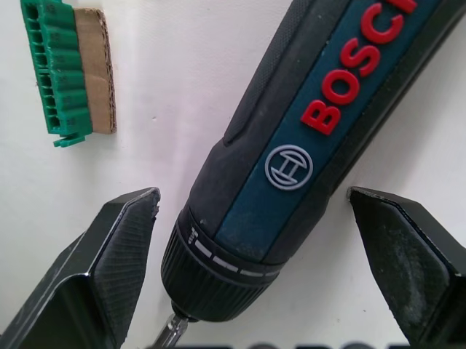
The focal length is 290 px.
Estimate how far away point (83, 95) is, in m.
0.12
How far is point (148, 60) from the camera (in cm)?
10.8
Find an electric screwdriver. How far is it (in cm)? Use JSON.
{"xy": [306, 145], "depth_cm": 7.3}
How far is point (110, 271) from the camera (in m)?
0.07
